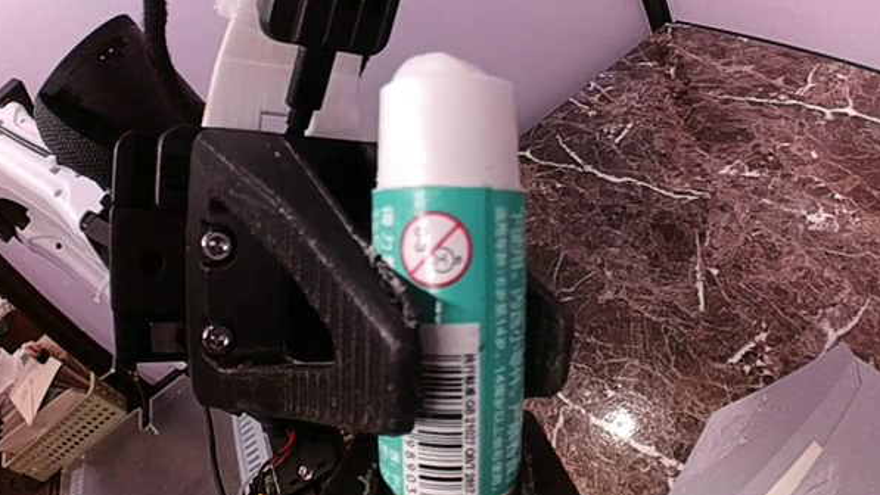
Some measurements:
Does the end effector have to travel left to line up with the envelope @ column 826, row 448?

No.

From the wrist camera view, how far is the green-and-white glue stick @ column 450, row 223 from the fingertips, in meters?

My estimate: 0.052 m.

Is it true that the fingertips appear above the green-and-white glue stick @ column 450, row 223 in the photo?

No.

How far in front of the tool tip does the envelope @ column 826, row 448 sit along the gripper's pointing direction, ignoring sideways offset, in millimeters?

About 75 mm.

